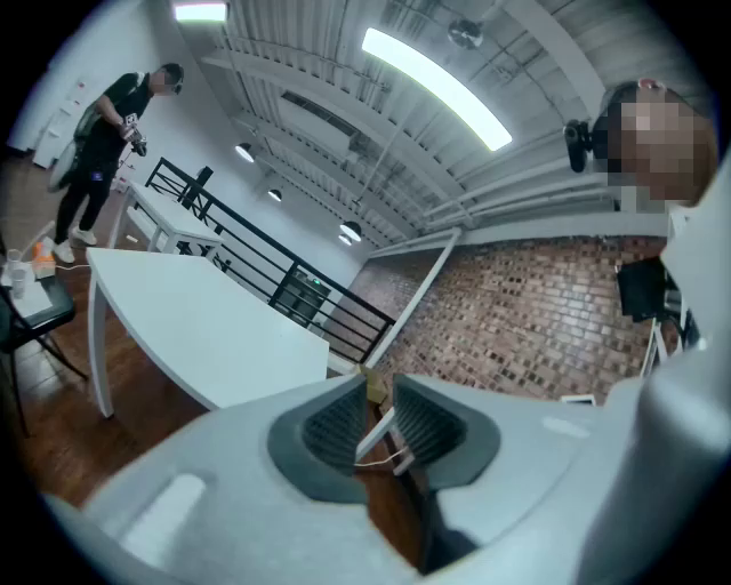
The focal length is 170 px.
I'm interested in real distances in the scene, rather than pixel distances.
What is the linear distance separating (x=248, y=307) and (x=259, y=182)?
5817mm

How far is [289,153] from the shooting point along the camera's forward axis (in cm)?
343.7

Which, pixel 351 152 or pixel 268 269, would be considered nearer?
pixel 351 152

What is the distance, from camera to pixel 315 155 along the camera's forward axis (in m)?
2.880

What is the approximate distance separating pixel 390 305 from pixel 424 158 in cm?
220.9

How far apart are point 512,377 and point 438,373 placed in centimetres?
60.9

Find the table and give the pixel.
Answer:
(195, 321)

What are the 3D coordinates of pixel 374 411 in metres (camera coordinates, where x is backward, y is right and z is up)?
(-1.584, 0.035, -1.279)

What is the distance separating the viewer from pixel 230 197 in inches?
160.47

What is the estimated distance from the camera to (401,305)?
2583 mm

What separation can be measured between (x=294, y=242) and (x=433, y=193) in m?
4.077

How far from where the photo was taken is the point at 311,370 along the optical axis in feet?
1.770

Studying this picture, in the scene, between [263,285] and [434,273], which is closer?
[434,273]

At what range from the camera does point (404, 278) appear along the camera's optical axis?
3028 millimetres

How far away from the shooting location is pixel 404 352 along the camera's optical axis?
1.836m

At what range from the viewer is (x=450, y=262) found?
210.7 cm

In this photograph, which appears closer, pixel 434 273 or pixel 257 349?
pixel 257 349

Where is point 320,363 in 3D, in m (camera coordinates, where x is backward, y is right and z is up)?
(-0.614, -0.192, -0.283)
